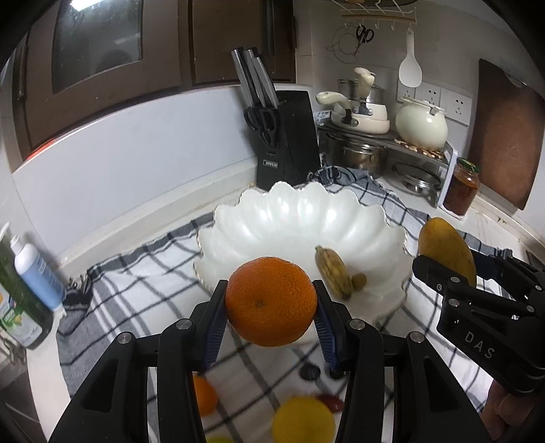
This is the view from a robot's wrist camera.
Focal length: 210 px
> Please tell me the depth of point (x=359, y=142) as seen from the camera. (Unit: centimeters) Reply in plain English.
Point (x=359, y=142) sits about 48.6 centimetres away.
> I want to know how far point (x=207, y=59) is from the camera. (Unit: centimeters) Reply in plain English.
Roughly 34.7 centimetres from the viewpoint.
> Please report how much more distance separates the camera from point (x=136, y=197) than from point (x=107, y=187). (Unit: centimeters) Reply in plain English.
5.4 centimetres more distance.
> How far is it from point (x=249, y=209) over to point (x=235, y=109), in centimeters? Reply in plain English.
~24.8 centimetres
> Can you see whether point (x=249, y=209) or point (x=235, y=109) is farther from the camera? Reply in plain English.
Point (x=235, y=109), by depth.
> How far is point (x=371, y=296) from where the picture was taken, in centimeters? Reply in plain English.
Roughly 24.0 centimetres.
